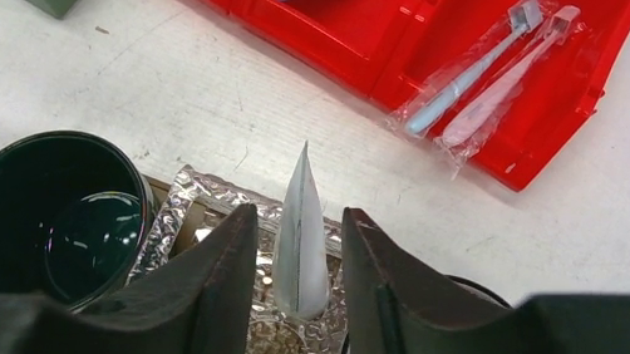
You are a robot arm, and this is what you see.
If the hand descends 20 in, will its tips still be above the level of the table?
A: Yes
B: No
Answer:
B
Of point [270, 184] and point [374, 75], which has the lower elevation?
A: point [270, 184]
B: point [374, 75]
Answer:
A
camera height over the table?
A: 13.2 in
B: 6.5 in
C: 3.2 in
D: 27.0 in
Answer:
A
